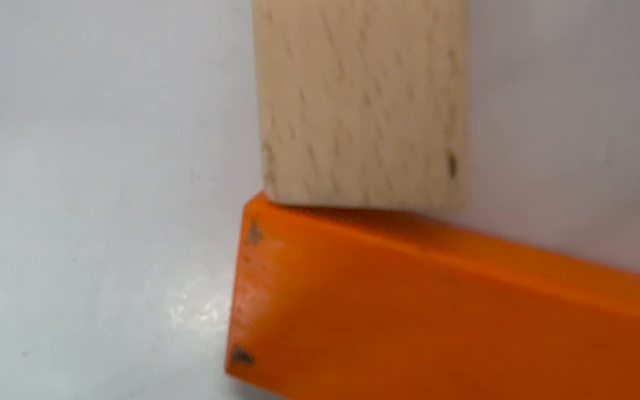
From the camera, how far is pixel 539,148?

8.5 centimeters

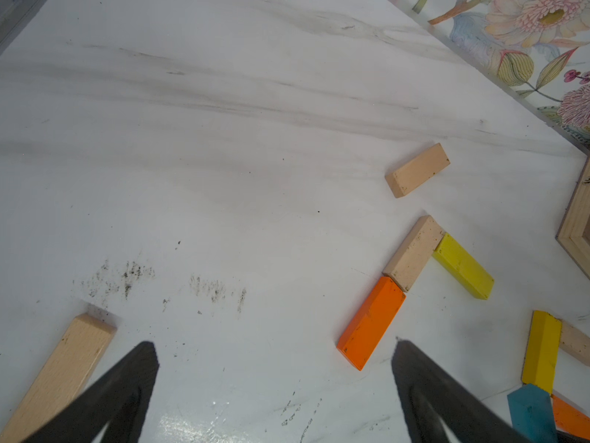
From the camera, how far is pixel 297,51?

28.9 centimeters

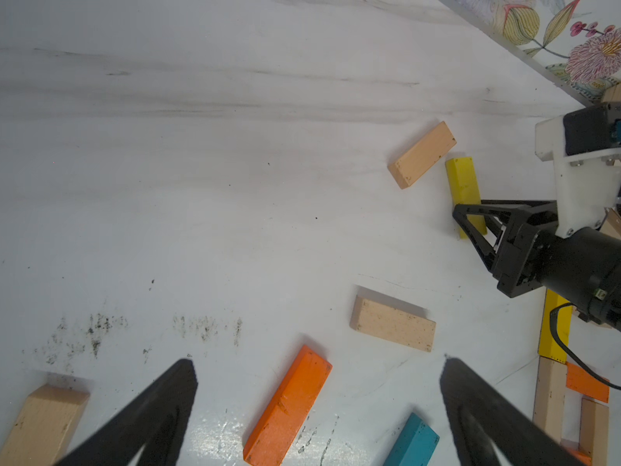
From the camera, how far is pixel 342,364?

24.8 centimeters

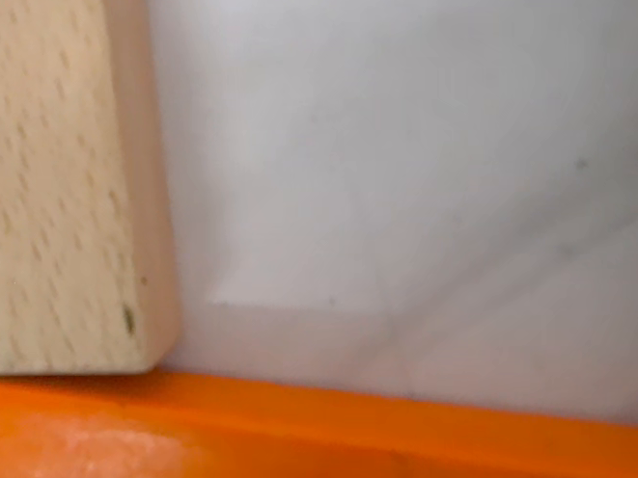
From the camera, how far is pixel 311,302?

8.4 centimeters

